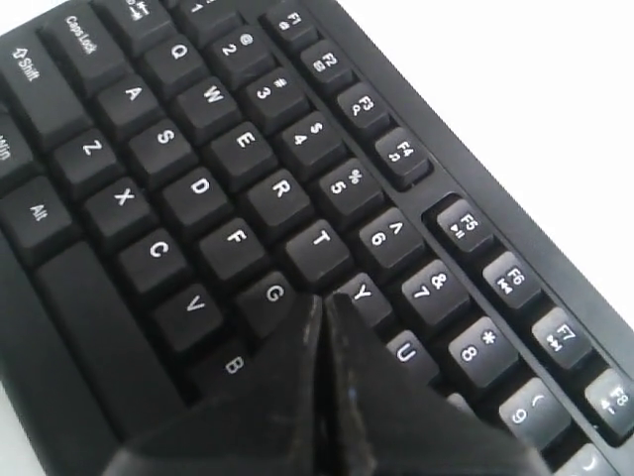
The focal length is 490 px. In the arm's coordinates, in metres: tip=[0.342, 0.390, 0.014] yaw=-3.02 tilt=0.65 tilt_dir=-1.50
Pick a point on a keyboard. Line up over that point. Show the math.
Keyboard: pixel (212, 161)
Going straight down, the gripper lands at: (320, 357)
Error right in the image ~ -0.033 m
Error up in the image ~ 0.054 m
Image right, in the arm's axes = (cos(yaw), sin(yaw)) = (cos(-3.02), sin(-3.02)) = (-0.993, -0.121)
Image up, in the arm's axes = (-sin(yaw), cos(yaw)) = (0.121, -0.993)
Move = error right * image right + error up * image up = -0.033 * (-0.993, -0.121) + 0.054 * (0.121, -0.993) = (0.039, -0.050) m
New position = tip + move = (0.342, 0.390) + (0.039, -0.050) = (0.381, 0.340) m
Length of the move = sqrt(0.039**2 + (-0.050)**2) = 0.063 m
Lined up before the move (within 0.02 m)? 0.063 >= 0.02, so no
